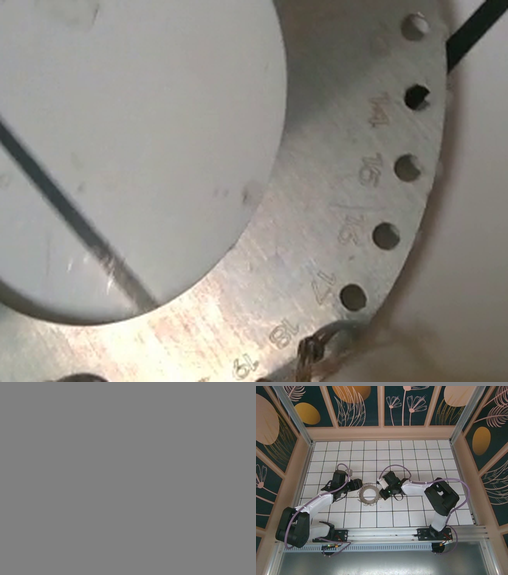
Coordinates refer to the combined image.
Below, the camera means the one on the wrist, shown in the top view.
Which is closer to where the photo was taken from, the spot at pixel (390, 285) or the spot at pixel (23, 140)?
Answer:
spot at pixel (390, 285)
Measured from the camera, is the spot at pixel (493, 7) farther than the spot at pixel (140, 263)? Answer yes or no.
Answer:
No.
camera to the spot at pixel (250, 17) distance pls
Report lengths in cm.
Answer:
11.4
